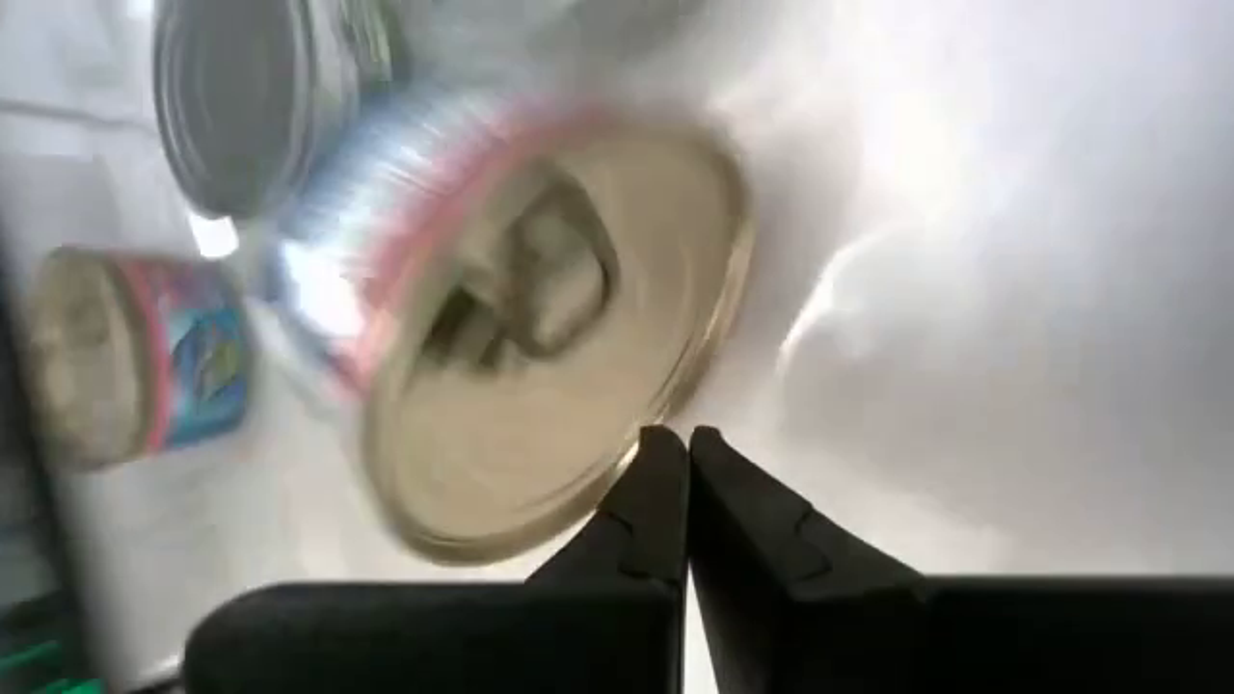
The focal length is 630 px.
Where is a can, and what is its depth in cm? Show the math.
Location: (143, 346)
Opposite edges: (121, 255), (163, 449)
Span in the image = √((163 - 121)² + (449 - 255)²) = 198 px
True span ≈ 7.4 cm
Distance = focal length · true span / span in the image = 630 · 7.4 / 198 = 23.5 cm
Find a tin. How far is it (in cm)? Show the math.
Location: (515, 243)
Opposite edges: (361, 448), (645, 120)
Span in the image = √((645 - 361)² + (448 - 120)²) = 434 px
True span ≈ 9.0 cm
Distance = focal length · true span / span in the image = 630 · 9.0 / 434 = 13.1 cm
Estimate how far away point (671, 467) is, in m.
0.087
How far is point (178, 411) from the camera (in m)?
0.226
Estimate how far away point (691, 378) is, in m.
0.134
